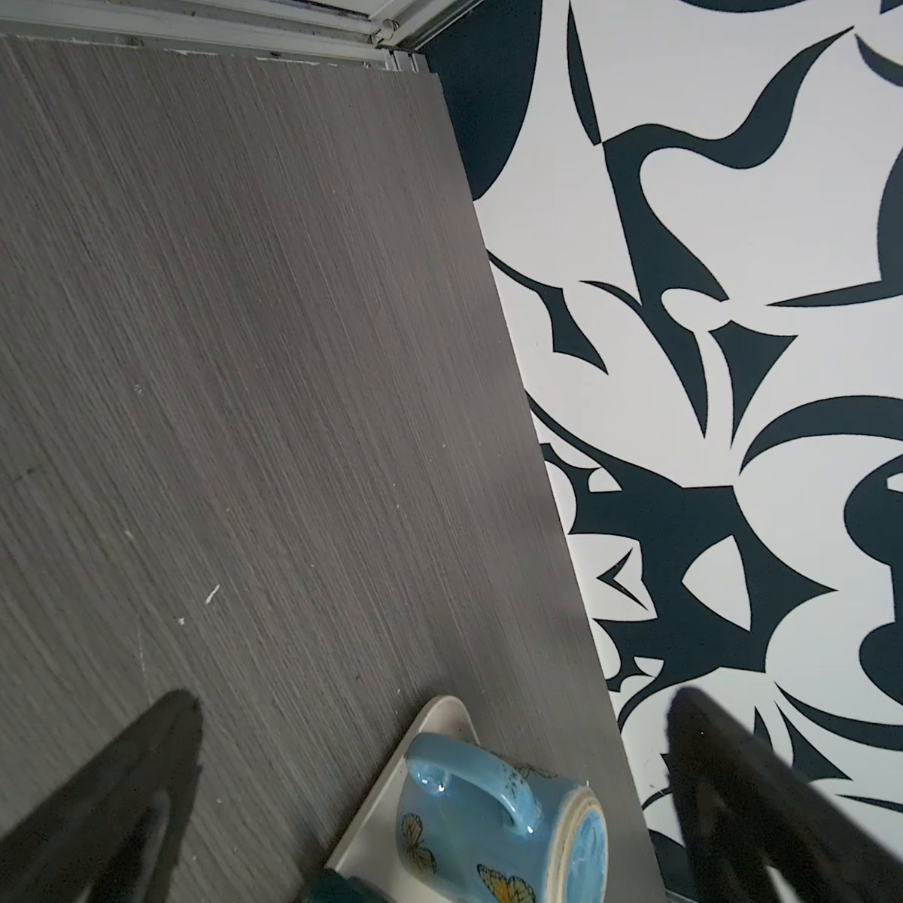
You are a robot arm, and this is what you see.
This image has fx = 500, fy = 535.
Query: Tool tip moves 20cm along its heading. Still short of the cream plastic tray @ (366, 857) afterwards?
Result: No.
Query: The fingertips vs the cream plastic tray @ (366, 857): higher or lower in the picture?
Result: Higher.
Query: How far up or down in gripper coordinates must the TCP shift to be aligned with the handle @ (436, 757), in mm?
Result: 220mm down.
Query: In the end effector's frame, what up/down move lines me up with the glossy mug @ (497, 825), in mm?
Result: 246mm down.
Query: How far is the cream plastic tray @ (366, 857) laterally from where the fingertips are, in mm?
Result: 37mm to the left.
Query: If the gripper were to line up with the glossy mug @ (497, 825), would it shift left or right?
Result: Right.
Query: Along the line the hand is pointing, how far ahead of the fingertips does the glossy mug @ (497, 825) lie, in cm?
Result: 11.0cm.
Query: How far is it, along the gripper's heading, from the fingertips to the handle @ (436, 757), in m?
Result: 0.133m.
